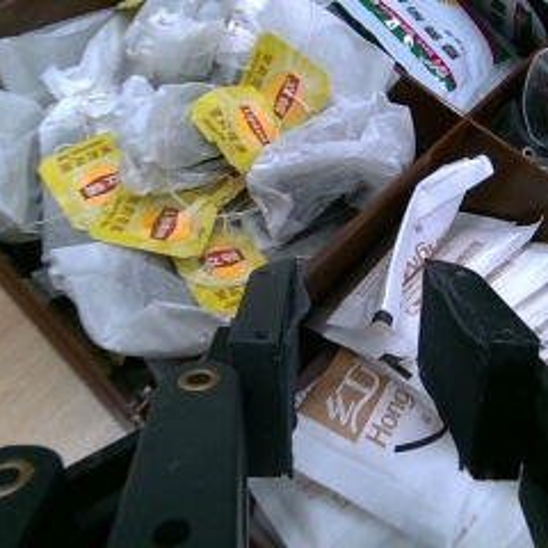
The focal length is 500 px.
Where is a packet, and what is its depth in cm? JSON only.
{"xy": [160, 224], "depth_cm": 14.6}
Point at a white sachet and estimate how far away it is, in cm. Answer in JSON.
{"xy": [144, 318], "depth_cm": 11.6}
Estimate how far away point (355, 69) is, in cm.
15.5
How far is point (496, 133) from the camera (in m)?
0.181
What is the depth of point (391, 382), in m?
0.145
